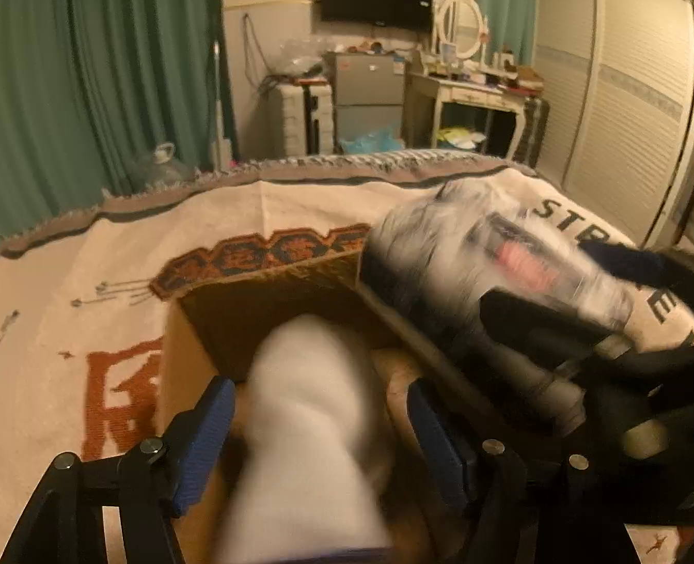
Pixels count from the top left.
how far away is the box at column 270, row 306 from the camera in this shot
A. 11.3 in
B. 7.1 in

B. 7.1 in

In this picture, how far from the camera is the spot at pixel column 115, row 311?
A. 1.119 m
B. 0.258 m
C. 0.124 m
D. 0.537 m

B. 0.258 m

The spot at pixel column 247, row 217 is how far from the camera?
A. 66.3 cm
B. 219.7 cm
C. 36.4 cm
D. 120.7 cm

C. 36.4 cm

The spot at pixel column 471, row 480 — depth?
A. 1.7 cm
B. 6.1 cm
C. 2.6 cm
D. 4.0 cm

B. 6.1 cm

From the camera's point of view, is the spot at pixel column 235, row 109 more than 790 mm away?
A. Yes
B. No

A. Yes

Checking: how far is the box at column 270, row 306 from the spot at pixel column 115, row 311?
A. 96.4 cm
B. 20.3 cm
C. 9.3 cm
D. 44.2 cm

B. 20.3 cm

